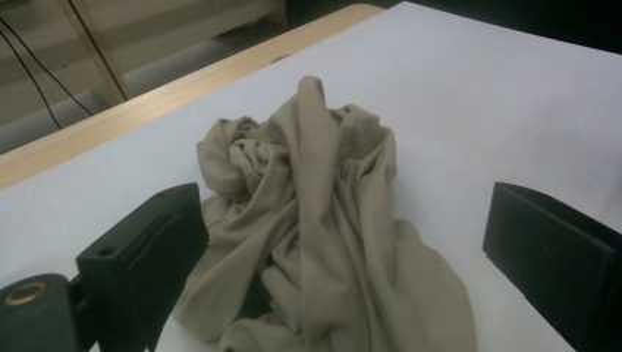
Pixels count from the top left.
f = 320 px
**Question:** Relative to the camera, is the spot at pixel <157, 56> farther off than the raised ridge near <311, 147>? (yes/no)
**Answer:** yes

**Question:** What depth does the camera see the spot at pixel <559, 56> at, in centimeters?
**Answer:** about 39.5cm

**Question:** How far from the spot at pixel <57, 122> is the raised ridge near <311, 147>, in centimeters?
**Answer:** about 146.8cm

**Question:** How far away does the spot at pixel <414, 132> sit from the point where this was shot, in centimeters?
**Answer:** about 31.1cm

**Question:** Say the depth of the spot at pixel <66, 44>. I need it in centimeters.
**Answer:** about 113.6cm

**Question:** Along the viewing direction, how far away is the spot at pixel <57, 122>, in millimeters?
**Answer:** about 1235mm

